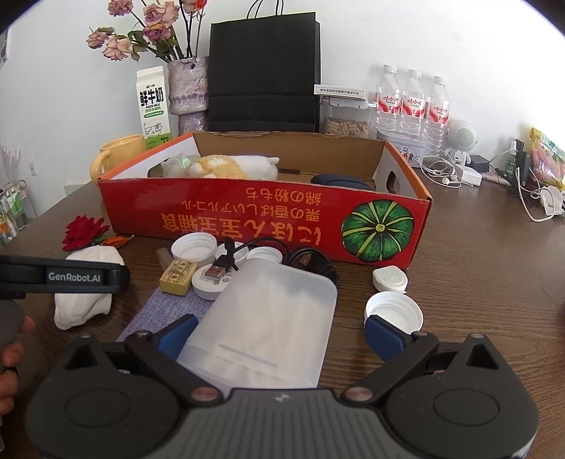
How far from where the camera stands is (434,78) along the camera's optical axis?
441 mm

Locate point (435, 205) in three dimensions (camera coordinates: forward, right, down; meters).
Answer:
(0.338, 0.225, -0.073)

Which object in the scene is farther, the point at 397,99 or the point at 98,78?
the point at 98,78

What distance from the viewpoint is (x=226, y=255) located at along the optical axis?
0.222 m

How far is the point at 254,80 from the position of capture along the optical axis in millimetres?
481

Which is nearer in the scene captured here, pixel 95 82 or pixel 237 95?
pixel 237 95

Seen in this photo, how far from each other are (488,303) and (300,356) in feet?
0.642

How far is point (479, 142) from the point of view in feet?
1.664

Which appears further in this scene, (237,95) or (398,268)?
(237,95)

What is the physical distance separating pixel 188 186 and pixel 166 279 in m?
0.081

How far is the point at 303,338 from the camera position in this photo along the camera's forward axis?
0.351ft

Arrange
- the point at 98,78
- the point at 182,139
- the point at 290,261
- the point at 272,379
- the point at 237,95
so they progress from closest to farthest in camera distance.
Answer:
the point at 272,379
the point at 290,261
the point at 182,139
the point at 237,95
the point at 98,78

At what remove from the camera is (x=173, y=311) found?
17.6 centimetres

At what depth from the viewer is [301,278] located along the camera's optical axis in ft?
0.449

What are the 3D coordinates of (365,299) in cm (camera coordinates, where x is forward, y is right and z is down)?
(19.2, 6.3, 3.4)

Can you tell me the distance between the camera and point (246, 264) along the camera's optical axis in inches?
5.72

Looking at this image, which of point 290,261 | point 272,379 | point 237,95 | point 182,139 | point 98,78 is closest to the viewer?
point 272,379

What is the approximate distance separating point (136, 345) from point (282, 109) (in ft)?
1.814

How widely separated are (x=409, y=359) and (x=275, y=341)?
2.14 inches

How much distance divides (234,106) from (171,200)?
0.420m

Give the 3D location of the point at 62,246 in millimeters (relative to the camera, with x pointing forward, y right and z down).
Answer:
(249, -284, -11)

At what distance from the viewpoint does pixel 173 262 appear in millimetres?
199

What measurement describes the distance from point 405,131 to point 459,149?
0.494 feet
